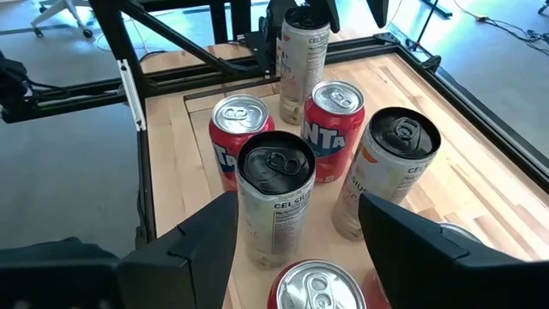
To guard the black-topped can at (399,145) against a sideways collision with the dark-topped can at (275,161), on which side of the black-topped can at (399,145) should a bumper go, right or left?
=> Left
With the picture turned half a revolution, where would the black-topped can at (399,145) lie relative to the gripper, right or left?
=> Left
